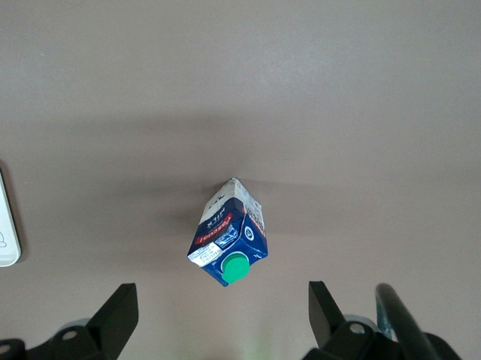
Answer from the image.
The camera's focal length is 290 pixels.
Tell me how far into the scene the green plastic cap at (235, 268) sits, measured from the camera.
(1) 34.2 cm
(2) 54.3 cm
(1) 34.2 cm
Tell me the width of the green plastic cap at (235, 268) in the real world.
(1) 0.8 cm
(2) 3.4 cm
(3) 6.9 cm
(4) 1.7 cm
(2) 3.4 cm
